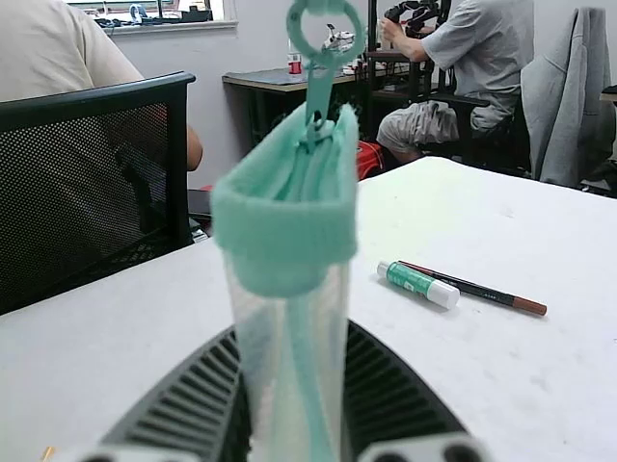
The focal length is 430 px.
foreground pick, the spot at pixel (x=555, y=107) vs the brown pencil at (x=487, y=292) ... the brown pencil at (x=487, y=292)
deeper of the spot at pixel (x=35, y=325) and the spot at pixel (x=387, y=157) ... the spot at pixel (x=387, y=157)
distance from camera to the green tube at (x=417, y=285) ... 38.9 cm
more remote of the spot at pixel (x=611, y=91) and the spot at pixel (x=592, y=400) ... the spot at pixel (x=611, y=91)
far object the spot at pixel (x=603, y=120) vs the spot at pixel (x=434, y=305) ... the spot at pixel (x=603, y=120)
